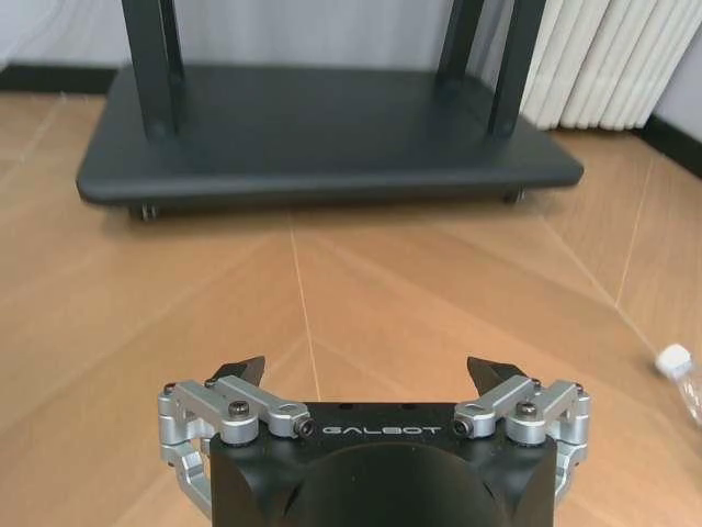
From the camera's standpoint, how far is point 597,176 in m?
0.863

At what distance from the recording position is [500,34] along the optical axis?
839 mm

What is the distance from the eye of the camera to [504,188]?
665 millimetres

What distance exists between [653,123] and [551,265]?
2.062 ft

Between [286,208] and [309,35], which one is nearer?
[286,208]

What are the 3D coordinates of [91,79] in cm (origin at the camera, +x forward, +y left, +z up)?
(79.7, 47.5, 35.1)

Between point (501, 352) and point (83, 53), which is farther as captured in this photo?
point (83, 53)

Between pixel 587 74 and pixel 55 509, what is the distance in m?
1.075

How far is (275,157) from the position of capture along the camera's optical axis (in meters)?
0.583

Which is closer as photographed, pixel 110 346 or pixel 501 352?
pixel 110 346

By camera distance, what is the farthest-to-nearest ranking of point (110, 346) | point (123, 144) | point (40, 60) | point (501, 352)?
point (40, 60)
point (123, 144)
point (501, 352)
point (110, 346)

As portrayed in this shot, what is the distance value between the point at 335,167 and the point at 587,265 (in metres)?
0.400

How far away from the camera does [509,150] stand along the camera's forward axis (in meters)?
0.690

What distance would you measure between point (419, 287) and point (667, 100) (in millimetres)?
822

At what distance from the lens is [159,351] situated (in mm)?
432

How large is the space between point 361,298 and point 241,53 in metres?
0.596

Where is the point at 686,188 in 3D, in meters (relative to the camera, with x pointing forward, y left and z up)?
(0.867, -0.692, 0.160)

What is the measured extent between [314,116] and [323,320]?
0.356 m

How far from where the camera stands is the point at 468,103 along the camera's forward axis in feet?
2.618

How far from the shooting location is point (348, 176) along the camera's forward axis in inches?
22.51

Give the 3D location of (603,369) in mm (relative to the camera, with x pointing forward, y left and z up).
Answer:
(490, -296, -118)

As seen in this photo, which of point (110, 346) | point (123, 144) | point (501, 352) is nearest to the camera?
point (110, 346)

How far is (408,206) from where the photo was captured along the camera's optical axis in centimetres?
68.7
